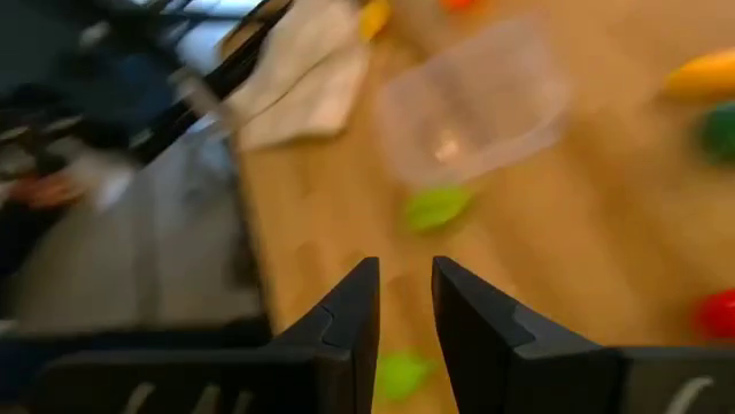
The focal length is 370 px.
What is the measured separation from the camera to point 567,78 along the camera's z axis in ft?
1.465

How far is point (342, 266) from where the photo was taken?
523 mm

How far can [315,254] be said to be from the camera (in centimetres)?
55.3

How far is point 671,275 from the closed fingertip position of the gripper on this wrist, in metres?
0.360

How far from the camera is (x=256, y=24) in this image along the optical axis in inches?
31.43

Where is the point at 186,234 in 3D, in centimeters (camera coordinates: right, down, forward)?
(-103.8, 13.5, 208.1)

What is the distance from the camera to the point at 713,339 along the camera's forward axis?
0.317 metres

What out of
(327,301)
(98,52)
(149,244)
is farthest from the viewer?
(149,244)

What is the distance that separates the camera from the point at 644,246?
361 millimetres

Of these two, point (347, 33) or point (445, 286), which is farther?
point (347, 33)

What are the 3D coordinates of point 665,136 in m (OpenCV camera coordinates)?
(0.302, -0.076, 0.380)

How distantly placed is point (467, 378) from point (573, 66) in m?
0.480

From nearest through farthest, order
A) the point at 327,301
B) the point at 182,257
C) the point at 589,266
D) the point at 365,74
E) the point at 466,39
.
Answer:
the point at 327,301, the point at 589,266, the point at 466,39, the point at 365,74, the point at 182,257

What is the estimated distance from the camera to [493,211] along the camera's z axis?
1.457 ft

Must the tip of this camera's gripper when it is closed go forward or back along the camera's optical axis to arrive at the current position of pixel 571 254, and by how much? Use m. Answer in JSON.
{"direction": "forward", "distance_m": 0.281}

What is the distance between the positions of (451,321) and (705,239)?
15.17 inches

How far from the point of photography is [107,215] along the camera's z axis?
2586 mm

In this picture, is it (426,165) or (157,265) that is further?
(157,265)

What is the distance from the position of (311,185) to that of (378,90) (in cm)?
18.4

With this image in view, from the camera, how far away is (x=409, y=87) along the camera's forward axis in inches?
21.95

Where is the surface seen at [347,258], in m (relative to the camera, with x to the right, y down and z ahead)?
(-0.034, 0.067, 0.523)

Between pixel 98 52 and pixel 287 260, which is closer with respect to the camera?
pixel 287 260

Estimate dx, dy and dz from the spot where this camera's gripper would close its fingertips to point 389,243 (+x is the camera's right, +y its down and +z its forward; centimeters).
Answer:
(1.3, 2.6, 38.9)

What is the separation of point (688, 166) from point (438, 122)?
0.915 feet

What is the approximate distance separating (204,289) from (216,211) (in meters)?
0.416

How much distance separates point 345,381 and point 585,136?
452mm

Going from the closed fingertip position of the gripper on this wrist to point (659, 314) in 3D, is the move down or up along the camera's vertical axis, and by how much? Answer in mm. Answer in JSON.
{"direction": "down", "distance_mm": 78}
